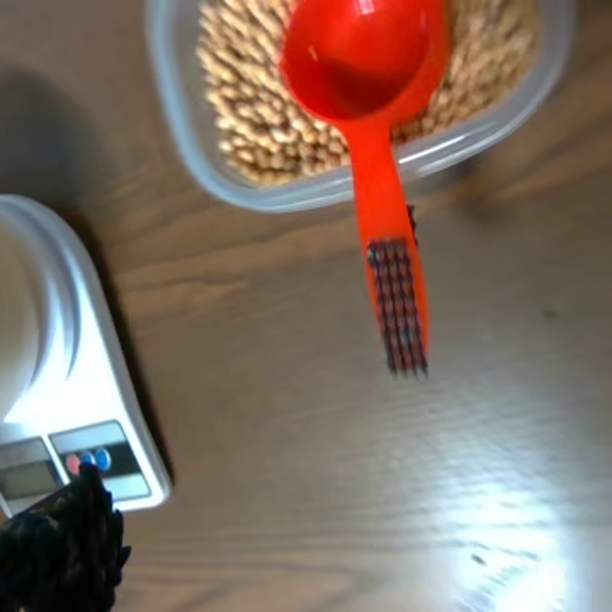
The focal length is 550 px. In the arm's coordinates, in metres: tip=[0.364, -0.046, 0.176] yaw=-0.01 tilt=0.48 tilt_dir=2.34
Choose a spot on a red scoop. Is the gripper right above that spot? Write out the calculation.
Red scoop: at (364, 60)
Going straight down, the gripper lands at: (503, 339)
Offset right in the picture ≈ -0.050 m
Offset up in the picture ≈ 0.121 m
Picture right, in the arm's axes = (cos(yaw), sin(yaw)) = (cos(-0.01), sin(-0.01)) = (1.000, -0.010)
Picture up, in the arm's axes = (-sin(yaw), cos(yaw)) = (0.010, 1.000)
Move = offset right * picture right + offset up * picture up = -0.050 * (1.000, -0.010) + 0.121 * (0.010, 1.000) = (-0.049, 0.121) m
Goal = tip + move = (0.364, -0.046) + (-0.049, 0.121) = (0.315, 0.075) m
Distance to move = sqrt((-0.049)^2 + 0.121^2) = 0.131 m
Lined up (within 0.02 m)? 0.131 >= 0.02, so no
